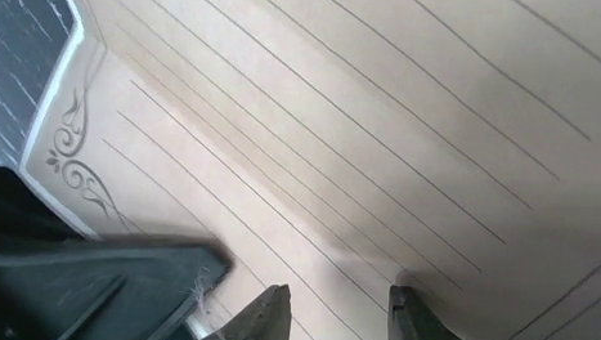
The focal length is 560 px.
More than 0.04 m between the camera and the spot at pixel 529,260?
Yes
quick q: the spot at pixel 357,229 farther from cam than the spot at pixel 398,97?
Yes
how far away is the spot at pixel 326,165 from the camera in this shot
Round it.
0.13 m, roughly.
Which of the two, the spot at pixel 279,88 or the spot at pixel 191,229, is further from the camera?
The spot at pixel 191,229 lies farther out.
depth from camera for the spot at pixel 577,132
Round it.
Somewhere near 0.08 m.
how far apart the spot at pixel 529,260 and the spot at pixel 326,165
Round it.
~0.05 m
